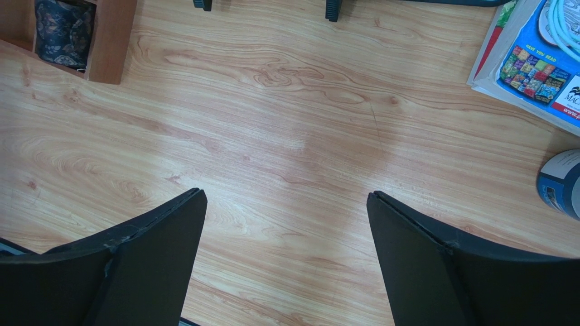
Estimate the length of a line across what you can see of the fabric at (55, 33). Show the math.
Real span ≈ 6.2 cm
Opposite edges: (36, 32), (91, 36)
Span in the image = √((91 − 36)² + (36 − 32)²) = 55 px
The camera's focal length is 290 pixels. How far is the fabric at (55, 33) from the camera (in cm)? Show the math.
Depth = focal length × real span ÷ span in the image = 290 × 6.2 ÷ 55 = 32.7 cm
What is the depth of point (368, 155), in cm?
32.8
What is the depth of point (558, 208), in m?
0.268
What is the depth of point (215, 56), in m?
0.355
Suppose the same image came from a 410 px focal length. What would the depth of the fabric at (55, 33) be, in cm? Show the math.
Depth = focal length × real span ÷ span in the image = 410 × 6.2 ÷ 55 = 46.2 cm
